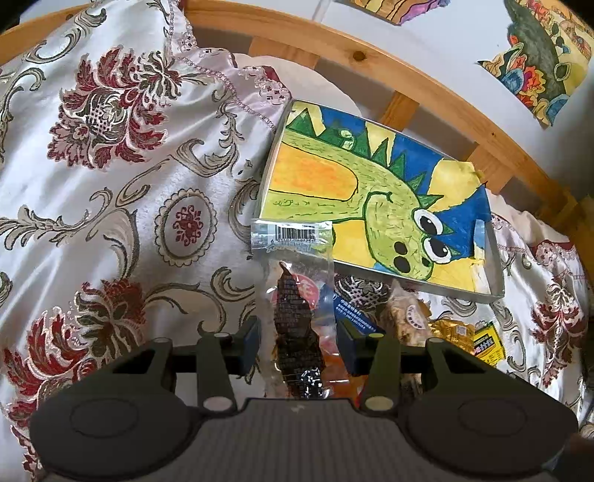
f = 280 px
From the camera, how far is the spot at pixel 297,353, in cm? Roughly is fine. 14 centimeters
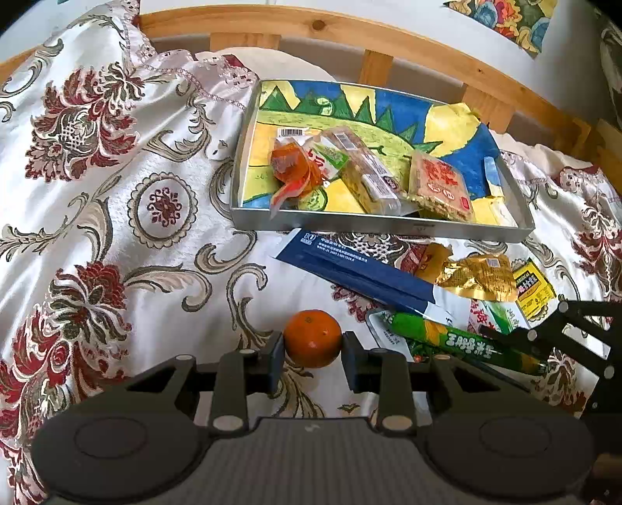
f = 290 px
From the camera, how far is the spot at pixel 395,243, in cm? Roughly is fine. 27 centimeters
